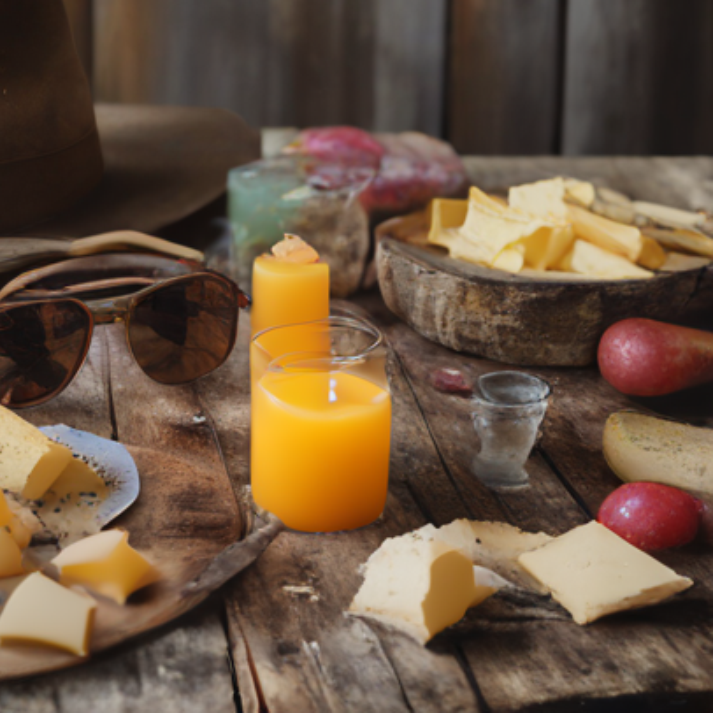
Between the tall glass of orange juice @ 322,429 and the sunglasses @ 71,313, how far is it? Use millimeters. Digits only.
165
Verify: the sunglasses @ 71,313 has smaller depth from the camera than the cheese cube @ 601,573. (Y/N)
N
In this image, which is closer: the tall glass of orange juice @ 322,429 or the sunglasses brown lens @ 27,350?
tall glass of orange juice
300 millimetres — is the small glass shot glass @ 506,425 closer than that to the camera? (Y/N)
N
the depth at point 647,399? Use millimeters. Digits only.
695
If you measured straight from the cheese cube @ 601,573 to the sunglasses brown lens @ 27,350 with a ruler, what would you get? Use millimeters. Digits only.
269
